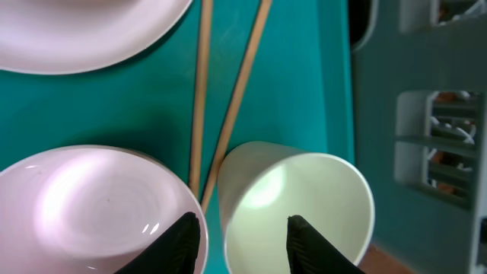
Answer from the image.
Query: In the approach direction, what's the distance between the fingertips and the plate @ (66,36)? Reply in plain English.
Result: 8.7 cm in the pointing direction.
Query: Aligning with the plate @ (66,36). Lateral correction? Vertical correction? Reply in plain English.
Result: Move 10.5 cm to the left and 6.2 cm up.
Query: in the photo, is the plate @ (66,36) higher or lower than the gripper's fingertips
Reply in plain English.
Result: In the photo, the plate @ (66,36) appears higher than the gripper's fingertips.
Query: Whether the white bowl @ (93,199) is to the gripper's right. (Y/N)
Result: N
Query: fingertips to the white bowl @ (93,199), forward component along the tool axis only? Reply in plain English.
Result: About 6.2 cm.
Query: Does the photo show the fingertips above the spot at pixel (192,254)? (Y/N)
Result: Y.
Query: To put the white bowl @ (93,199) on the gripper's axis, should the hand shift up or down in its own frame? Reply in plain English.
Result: In the end effector's frame, the vertical direction toward the white bowl @ (93,199) is down.
